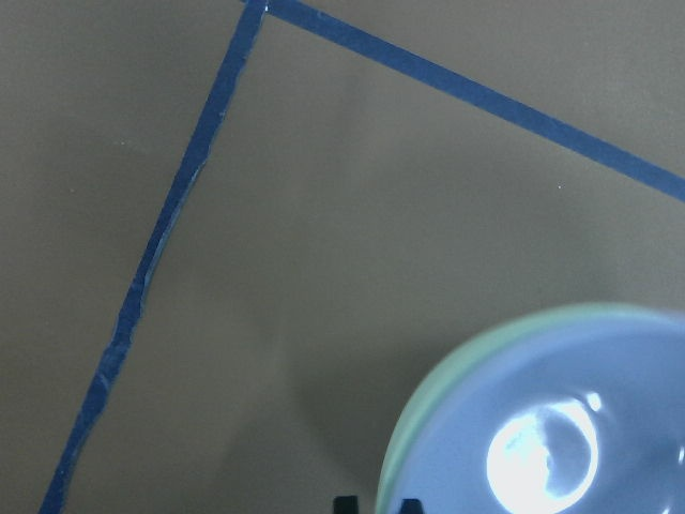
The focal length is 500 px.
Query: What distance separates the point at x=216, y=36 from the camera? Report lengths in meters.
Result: About 0.211 m.
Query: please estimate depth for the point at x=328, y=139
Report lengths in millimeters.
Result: Somewhere near 218 mm.
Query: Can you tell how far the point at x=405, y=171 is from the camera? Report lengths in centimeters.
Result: Somewhere near 22.1 cm.
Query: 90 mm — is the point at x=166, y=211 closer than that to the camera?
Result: no
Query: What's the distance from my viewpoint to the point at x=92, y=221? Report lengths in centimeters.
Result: Close to 21.2 cm.
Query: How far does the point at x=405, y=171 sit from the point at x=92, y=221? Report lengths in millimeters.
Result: Approximately 137 mm.
